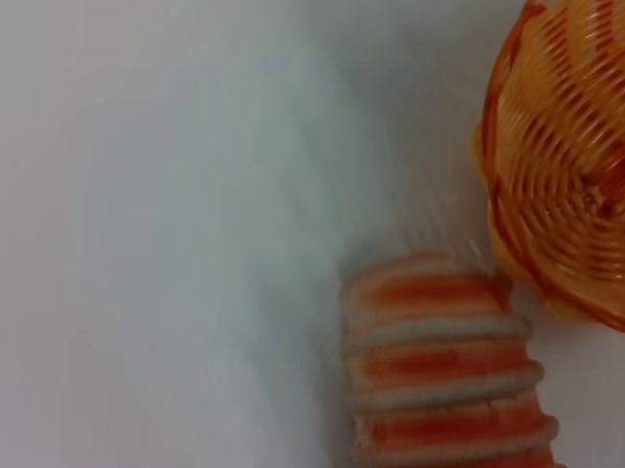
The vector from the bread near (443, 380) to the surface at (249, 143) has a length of 106mm.
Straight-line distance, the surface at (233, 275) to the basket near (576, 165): 126mm.
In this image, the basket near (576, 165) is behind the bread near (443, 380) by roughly 53mm.
